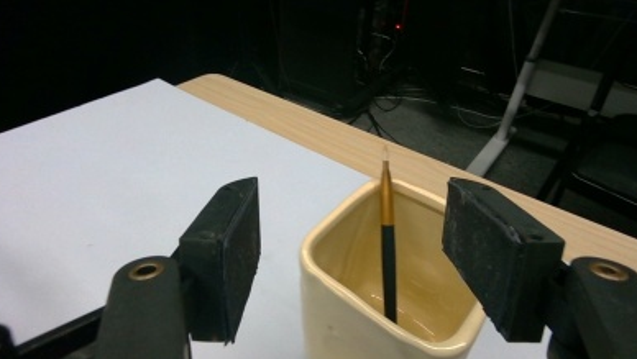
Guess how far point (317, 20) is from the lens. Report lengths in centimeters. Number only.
148.7
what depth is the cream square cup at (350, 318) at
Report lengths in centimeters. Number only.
14.5
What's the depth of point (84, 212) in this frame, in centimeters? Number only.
33.2
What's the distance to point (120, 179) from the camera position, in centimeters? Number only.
37.0
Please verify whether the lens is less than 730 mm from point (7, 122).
no
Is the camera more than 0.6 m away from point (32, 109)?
yes
